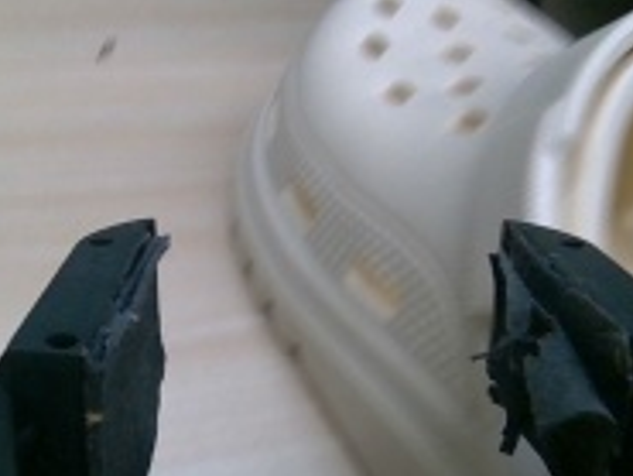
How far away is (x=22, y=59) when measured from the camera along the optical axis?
273mm

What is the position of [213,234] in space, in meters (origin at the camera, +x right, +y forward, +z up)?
(-0.031, 0.224, 0.001)

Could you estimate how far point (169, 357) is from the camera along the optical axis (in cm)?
19.0

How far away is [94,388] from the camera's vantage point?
70 mm

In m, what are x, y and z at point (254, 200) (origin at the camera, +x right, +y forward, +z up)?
(-0.018, 0.215, 0.011)

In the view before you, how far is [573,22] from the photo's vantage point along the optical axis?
355 millimetres

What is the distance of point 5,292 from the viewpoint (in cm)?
19.6

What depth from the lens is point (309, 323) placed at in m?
0.19

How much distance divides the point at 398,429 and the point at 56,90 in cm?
17.5

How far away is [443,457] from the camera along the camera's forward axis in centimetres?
16.1

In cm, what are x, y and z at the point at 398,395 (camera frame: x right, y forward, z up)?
(1.8, 17.0, -3.6)

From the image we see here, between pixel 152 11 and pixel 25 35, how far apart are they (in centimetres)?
5.5

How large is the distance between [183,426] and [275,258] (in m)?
0.05

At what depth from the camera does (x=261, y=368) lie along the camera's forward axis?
0.631 ft

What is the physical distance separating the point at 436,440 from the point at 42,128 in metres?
0.17

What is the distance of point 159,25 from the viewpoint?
0.998ft

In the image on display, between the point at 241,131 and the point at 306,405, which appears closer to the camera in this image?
the point at 306,405

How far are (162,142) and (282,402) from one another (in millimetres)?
108

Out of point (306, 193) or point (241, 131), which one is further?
point (241, 131)

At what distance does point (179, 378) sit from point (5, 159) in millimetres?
101
